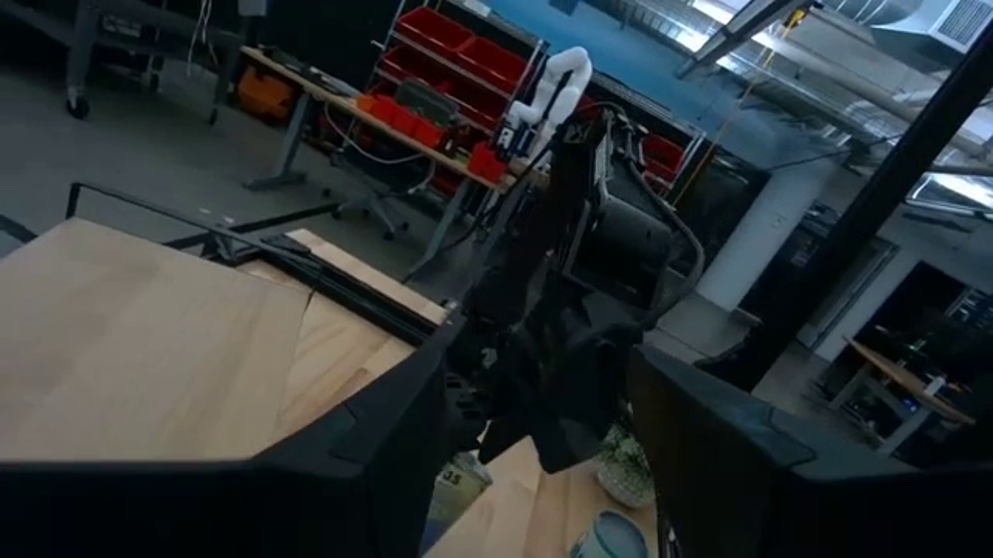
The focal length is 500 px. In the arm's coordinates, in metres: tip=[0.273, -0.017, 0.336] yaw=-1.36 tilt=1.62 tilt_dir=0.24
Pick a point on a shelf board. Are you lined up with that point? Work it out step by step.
Shelf board: at (140, 341)
Where the gripper would land, going straight down: below the picture
Error right in the picture ≈ -0.172 m
Error up in the picture ≈ 0.204 m
Picture right, in the arm's axes = (cos(yaw), sin(yaw)) = (cos(-1.36), sin(-1.36)) = (0.209, -0.978)
Picture up, in the arm's axes = (-sin(yaw), cos(yaw)) = (0.978, 0.209)
Move = error right * picture right + error up * picture up = -0.172 * (0.209, -0.978) + 0.204 * (0.978, 0.209) = (0.164, 0.211) m
New position = tip + move = (0.273, -0.017) + (0.164, 0.211) = (0.437, 0.194) m
Length of the move = sqrt(0.164^2 + 0.211^2) = 0.267 m
Lined up (within 0.02 m)? 0.267 >= 0.02, so no
